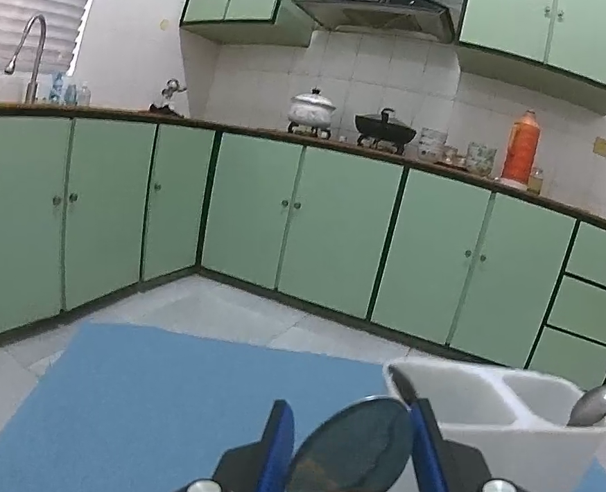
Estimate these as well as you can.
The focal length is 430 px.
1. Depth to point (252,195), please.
It's 2.02 m away.
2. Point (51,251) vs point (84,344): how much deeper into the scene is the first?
That's about 0.89 m.
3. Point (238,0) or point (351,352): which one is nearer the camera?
It's point (351,352).
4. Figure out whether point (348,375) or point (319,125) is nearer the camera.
Point (348,375) is closer.
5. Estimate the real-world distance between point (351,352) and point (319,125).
It's about 1.11 m.
